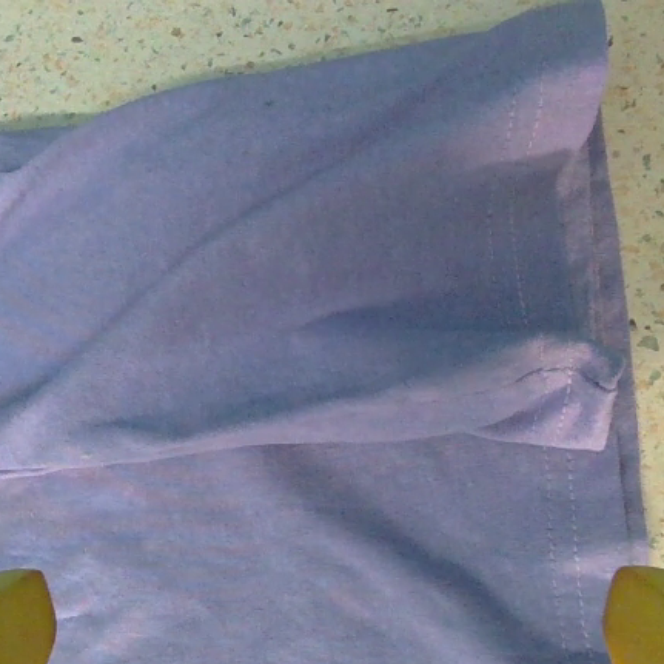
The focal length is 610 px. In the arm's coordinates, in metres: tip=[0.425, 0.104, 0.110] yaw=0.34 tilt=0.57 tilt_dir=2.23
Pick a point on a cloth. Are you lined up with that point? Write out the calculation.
Cloth: pixel (251, 355)
Going straight down, the gripper lands at: (388, 512)
Error right in the picture ≈ -0.044 m
Error up in the picture ≈ 0.050 m
Picture right, in the arm's axes = (cos(yaw), sin(yaw)) = (cos(0.34), sin(0.34)) = (0.943, 0.333)
Picture up, in the arm's axes = (-sin(yaw), cos(yaw)) = (-0.333, 0.943)
Move = error right × picture right + error up × picture up = -0.044 × (0.943, 0.333) + 0.050 × (-0.333, 0.943) = (-0.058, 0.032) m
New position = tip + move = (0.425, 0.104) + (-0.058, 0.032) = (0.367, 0.136) m
Distance to move = √((-0.058)² + 0.032²) = 0.066 m
Lined up (within 0.02 m)? 0.066 ≥ 0.02, so no
